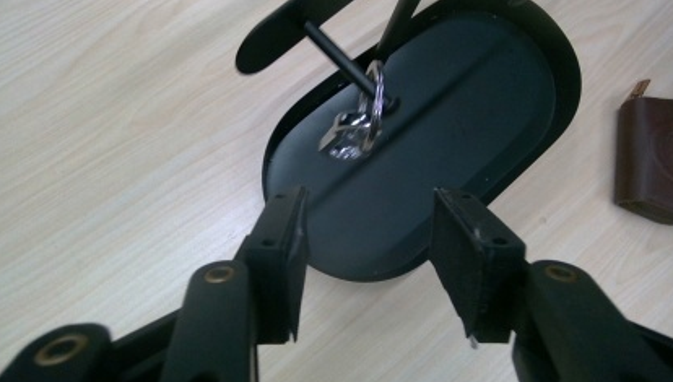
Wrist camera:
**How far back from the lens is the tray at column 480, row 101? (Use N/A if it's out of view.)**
313mm.

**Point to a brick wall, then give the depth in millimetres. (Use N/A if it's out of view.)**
N/A

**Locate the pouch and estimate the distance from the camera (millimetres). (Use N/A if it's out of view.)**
column 651, row 160, 292mm

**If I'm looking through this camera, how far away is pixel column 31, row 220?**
261mm.

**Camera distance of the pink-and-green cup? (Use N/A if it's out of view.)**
N/A

